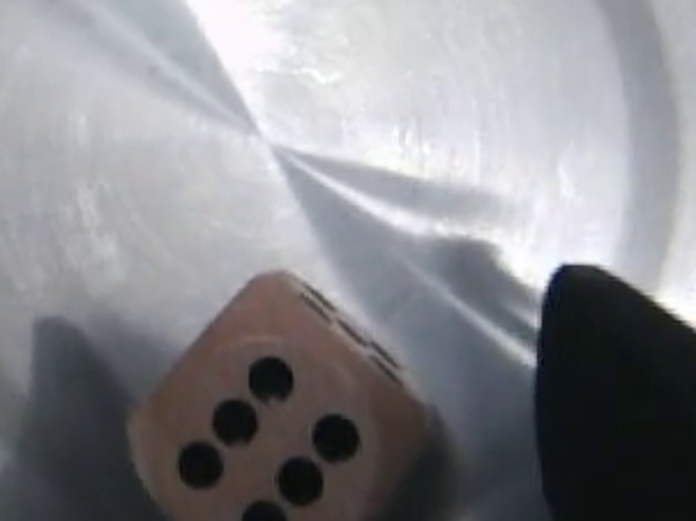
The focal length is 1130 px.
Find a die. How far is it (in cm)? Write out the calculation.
Position in the image: (282, 432)
Edge pixels: (184, 355), (372, 519)
Apparent size = sqrt((372 - 184)^2 + (519 - 355)^2) = 249 px
True size ≈ 2.8 cm
Depth = focal length * true size / apparent size = 1130 * 2.8 / 249 = 12.7 cm
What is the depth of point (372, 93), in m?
0.167
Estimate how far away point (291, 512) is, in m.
0.131
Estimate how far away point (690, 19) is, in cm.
16.1
